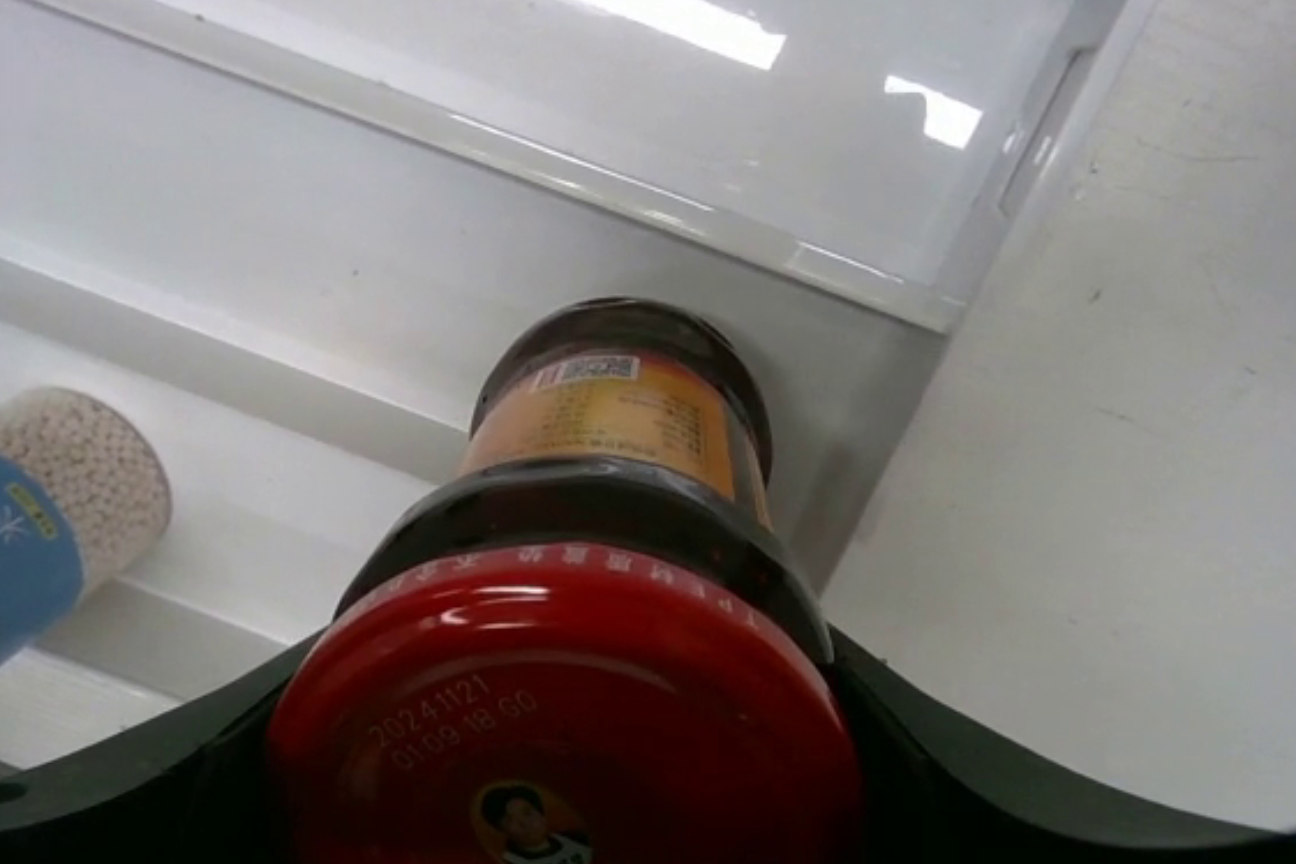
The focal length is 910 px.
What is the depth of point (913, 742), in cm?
9.0
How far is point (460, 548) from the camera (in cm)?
10.0
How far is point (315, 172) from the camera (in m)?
0.226
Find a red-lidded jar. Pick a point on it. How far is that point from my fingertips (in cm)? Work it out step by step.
Where the fingertips would meet: pixel (588, 629), depth ≈ 14.9 cm
Red-lidded jar: pixel (567, 763), depth ≈ 9.3 cm
Ahead = object depth − fingertip depth = 9.3 − 14.9 = -5.6 cm
Right of the fingertips ≈ 0.0 cm
Down from the fingertips ≈ 0.8 cm
Total distance = √(ahead² + right² + down²) = √((-5.6)² + 0.0² + 0.8²) = 5.7 cm
